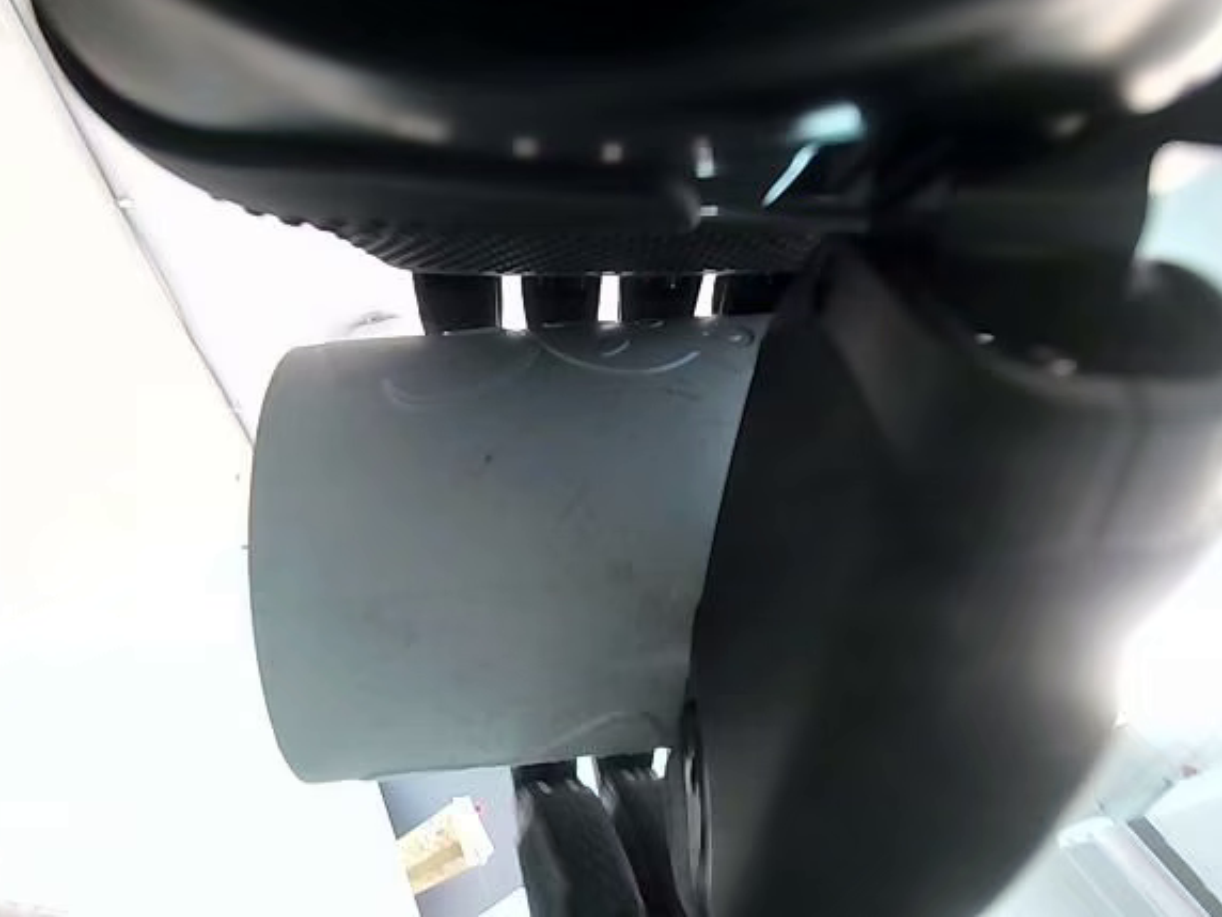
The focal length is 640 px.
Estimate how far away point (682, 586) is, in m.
0.077
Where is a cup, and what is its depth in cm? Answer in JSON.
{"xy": [483, 573], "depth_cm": 7.8}
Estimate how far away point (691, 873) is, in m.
0.079
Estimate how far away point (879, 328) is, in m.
0.047
